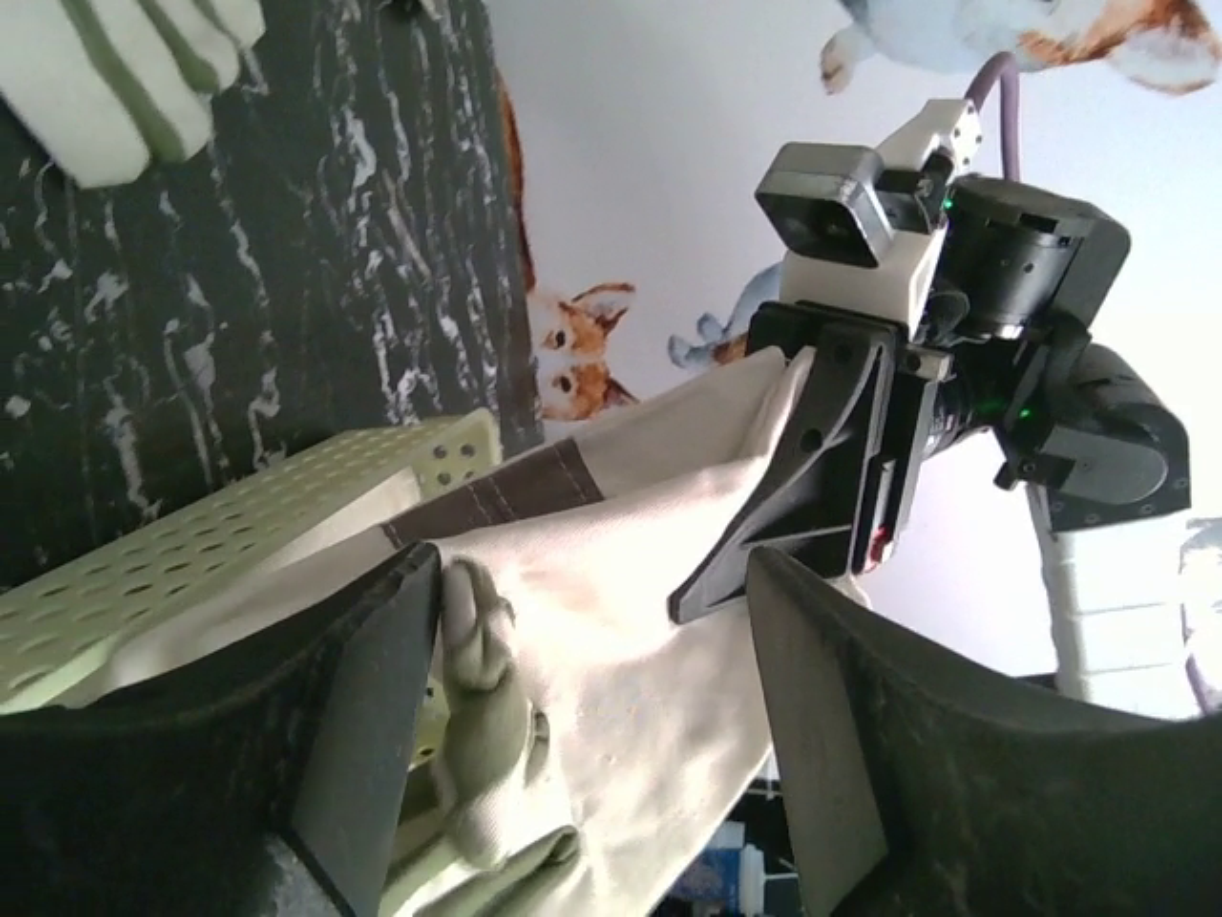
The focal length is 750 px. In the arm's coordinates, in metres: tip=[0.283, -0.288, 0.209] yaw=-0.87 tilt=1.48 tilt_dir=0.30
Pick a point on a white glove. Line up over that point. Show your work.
White glove: pixel (107, 81)
Where the gripper would land: (480, 562)
Offset right in the picture ~ 0.016 m (measured parallel to the ground, though from here the point appears left of the landing spot)
Offset up in the picture ~ 0.172 m
Picture right, in the arm's axes = (cos(yaw), sin(yaw)) = (cos(-0.87), sin(-0.87)) = (0.645, -0.764)
Picture up, in the arm's axes = (-sin(yaw), cos(yaw)) = (0.764, 0.645)
Move = offset right * picture right + offset up * picture up = 0.016 * (0.645, -0.764) + 0.172 * (0.764, 0.645) = (0.142, 0.099) m
Target = tip + move = (0.283, -0.288) + (0.142, 0.099) = (0.425, -0.189) m
Distance to move = sqrt(0.142**2 + 0.099**2) = 0.173 m
Already lined up (within 0.02 m)? 0.173 >= 0.02, so no
